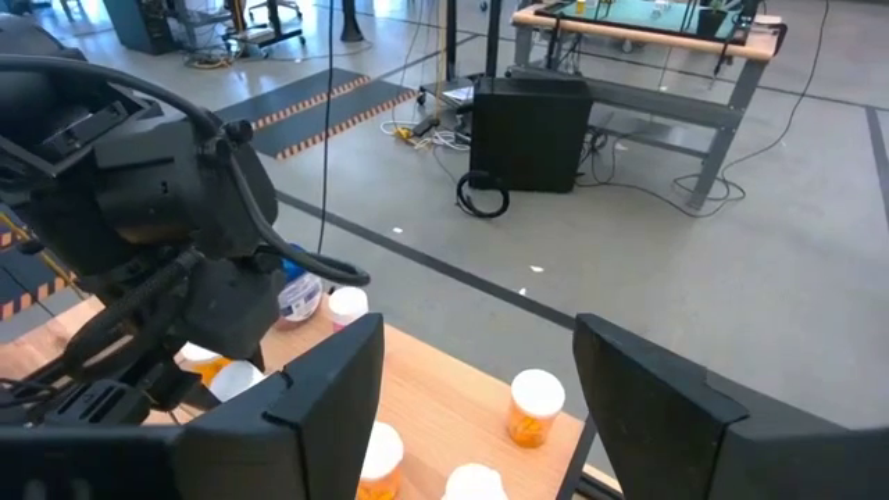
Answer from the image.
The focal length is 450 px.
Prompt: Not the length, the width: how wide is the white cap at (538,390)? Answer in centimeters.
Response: 4.6 cm.

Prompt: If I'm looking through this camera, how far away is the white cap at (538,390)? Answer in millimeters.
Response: 394 mm.

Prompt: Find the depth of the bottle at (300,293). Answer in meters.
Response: 0.503 m.

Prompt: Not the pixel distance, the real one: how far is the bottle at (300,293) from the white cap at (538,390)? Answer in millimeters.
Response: 274 mm.

